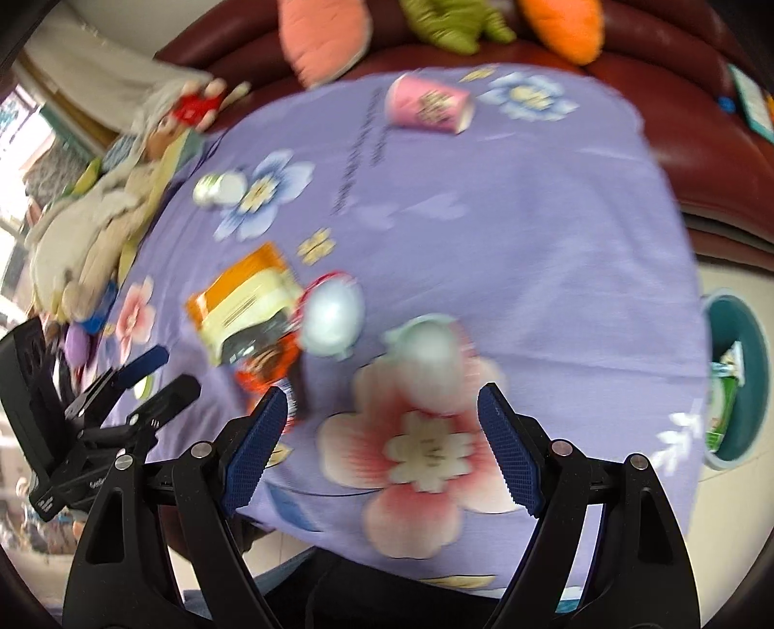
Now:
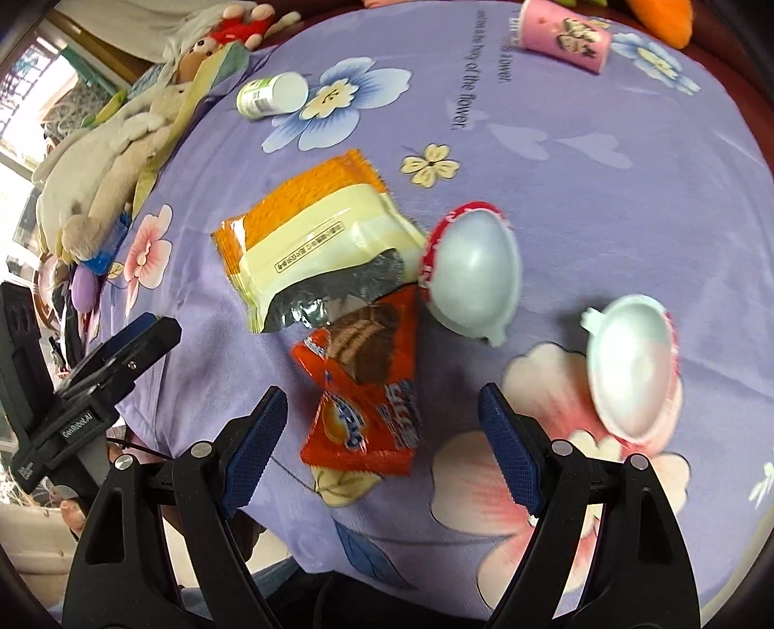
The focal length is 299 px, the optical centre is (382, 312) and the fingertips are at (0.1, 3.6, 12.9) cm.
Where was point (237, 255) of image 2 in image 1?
[202, 317]
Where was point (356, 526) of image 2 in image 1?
[277, 482]
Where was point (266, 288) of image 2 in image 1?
[218, 337]
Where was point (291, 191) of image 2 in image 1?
[231, 275]
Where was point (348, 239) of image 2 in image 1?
[260, 305]
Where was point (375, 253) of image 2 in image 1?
[274, 313]
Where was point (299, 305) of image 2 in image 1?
[241, 346]
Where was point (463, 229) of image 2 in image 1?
[317, 293]
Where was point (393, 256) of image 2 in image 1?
[283, 313]
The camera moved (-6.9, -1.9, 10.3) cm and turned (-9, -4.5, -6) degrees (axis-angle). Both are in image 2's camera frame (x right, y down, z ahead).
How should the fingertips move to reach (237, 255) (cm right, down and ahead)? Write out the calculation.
In image 1: (202, 317)
Lens distortion: too large to triangulate
Depth by eye ≈ 16.6 cm
Right of the camera ≈ -8.9 cm
Down from the camera ≈ -3.5 cm
Offset = (right, down, depth) − fingertips = (-8.9, -3.5, 16.6) − (0.1, 3.6, 12.9) = (-9.0, -7.1, 3.7) cm
Between the fingers? no
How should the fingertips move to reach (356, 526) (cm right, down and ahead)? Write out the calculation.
In image 1: (277, 482)
Lens distortion: large, but it mostly cancels out here
Without the rotation = (277, 482) rotated by (9, 4.5, 6) degrees = (296, 412)
Shift in y = 412 − 526 = -114 px
Pixels from centre = 412 − 312 = 100 px
Depth = (focal length × move down − pixels from centre × move ahead) ÷ shift = (299 × (-1.9) − 100 × 10.3) ÷ (-114) = (-568.1 − 1030) ÷ (-114) = -1598.1 ÷ (-114) = 14.0 cm
Right of the camera ≈ -1.5 cm
Down from the camera ≈ 12.4 cm
Offset = (right, down, depth) − fingertips = (-1.5, 12.4, 14.0) − (0.1, 3.6, 12.9) = (-1.6, 8.8, 1.1) cm
Between the fingers? no
